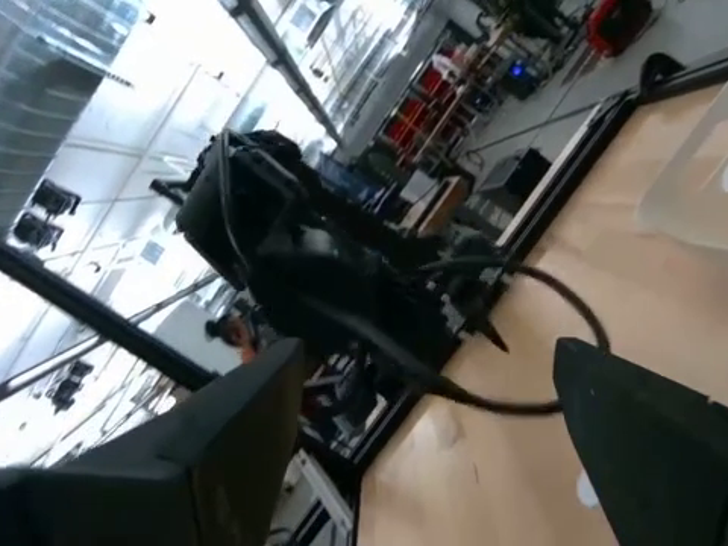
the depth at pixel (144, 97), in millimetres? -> Approximately 3974 mm.
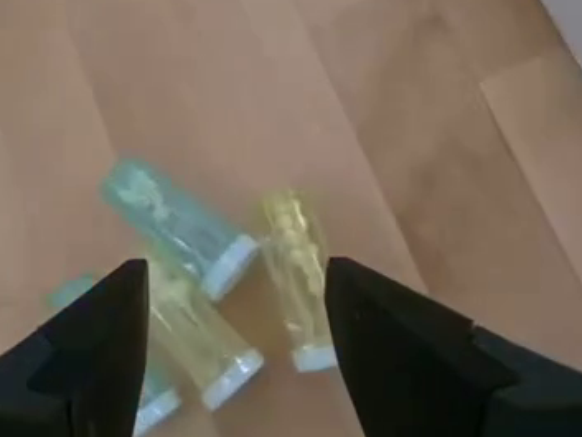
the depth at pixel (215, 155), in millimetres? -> Approximately 208 mm.
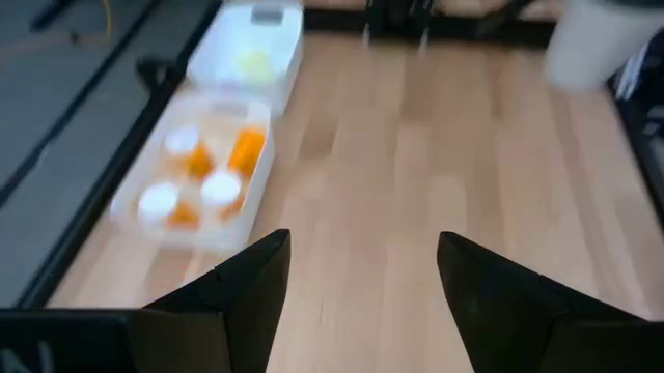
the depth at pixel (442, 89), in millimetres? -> Approximately 556 mm.
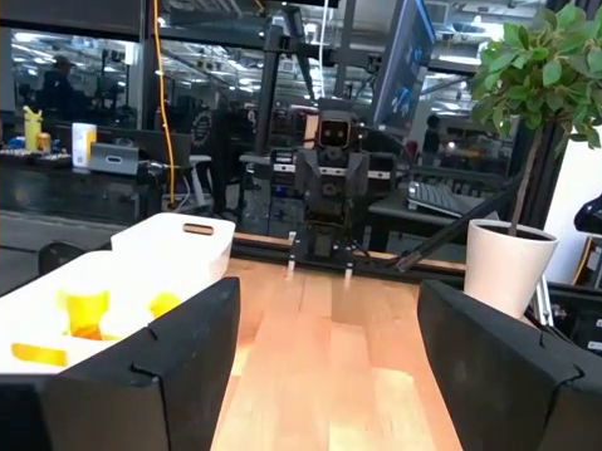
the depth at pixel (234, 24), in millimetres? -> Approximately 3416 mm.
